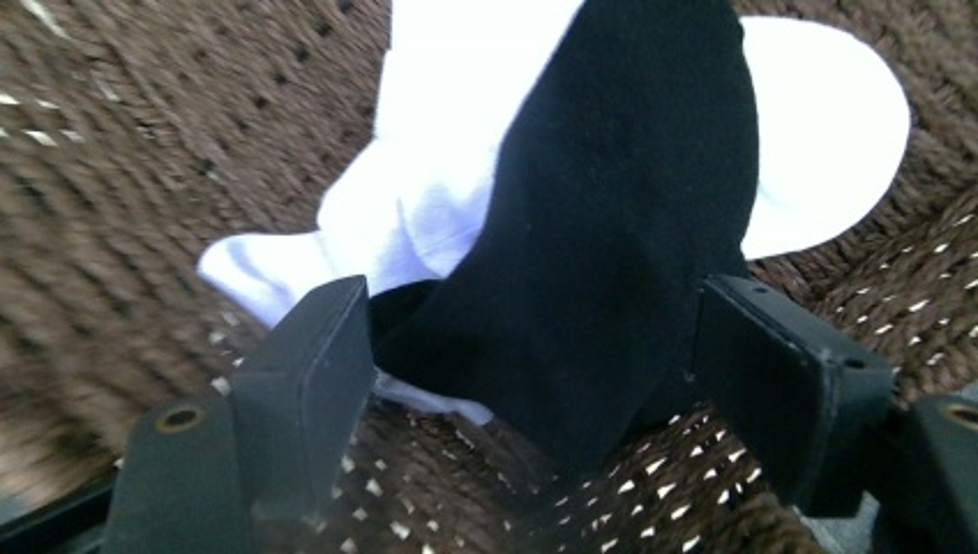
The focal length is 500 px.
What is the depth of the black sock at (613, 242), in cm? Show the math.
Physical size ≈ 12.3 cm
Opposite edges: (501, 417), (739, 46)
Size in the image = √((739 − 501)² + (417 − 46)²) = 441 px
Depth = focal length × physical size / size in the image = 500 × 12.3 / 441 = 13.9 cm
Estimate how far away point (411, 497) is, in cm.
15.4
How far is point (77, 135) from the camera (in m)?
0.139
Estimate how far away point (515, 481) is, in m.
0.208
